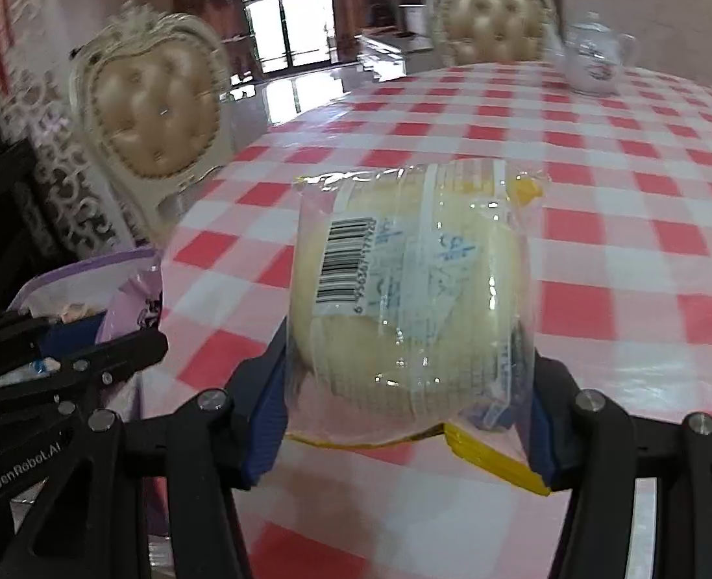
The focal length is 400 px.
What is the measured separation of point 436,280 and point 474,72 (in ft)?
2.878

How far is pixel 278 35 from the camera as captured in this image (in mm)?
4404

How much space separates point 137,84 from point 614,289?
114.6 cm

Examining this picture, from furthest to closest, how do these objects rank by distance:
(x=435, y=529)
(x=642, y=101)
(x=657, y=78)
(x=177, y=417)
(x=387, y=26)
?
1. (x=387, y=26)
2. (x=657, y=78)
3. (x=642, y=101)
4. (x=435, y=529)
5. (x=177, y=417)

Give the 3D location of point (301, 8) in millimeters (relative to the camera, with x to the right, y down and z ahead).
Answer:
(-814, -3563, 4230)

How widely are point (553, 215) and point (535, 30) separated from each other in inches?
51.47

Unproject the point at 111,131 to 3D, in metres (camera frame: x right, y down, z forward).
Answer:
(-0.656, -0.377, 0.851)

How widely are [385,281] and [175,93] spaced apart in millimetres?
1152

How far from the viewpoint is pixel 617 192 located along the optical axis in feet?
1.129

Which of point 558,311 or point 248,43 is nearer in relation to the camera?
point 558,311

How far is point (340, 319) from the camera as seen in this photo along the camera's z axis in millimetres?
95

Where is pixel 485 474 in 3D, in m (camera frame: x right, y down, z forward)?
(0.061, 0.096, 0.180)

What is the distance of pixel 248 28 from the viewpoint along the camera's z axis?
13.907 feet

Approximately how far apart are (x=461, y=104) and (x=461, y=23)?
2.781 feet

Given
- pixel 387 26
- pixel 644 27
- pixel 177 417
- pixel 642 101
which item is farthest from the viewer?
pixel 387 26

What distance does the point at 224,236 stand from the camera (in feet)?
1.271

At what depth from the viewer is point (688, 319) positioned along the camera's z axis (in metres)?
0.212

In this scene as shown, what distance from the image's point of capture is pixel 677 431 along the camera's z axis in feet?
0.209

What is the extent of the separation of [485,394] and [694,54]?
5.271ft

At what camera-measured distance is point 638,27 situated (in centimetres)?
104.0

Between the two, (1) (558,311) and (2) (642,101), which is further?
(2) (642,101)

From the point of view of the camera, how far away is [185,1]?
3.848 meters

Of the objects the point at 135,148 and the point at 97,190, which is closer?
the point at 135,148
